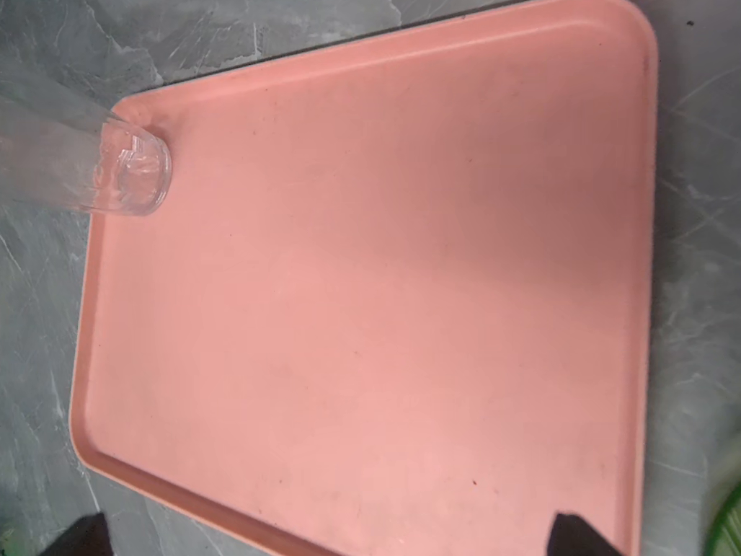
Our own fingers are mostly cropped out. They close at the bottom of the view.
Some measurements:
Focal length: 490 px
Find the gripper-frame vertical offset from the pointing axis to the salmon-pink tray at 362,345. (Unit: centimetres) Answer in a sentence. The up/down move of the end effector in its own frame that lines it up with the salmon-pink tray at 362,345 is 6.6 centimetres down.
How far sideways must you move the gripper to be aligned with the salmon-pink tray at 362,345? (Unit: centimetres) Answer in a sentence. Relative to the jaws, the side-to-side position of the salmon-pink tray at 362,345 is 2.5 centimetres right.
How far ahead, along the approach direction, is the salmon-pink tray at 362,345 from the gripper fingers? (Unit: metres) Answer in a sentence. Moving straight along its axis, the tool tip reaches the level of the salmon-pink tray at 362,345 after 0.157 metres.
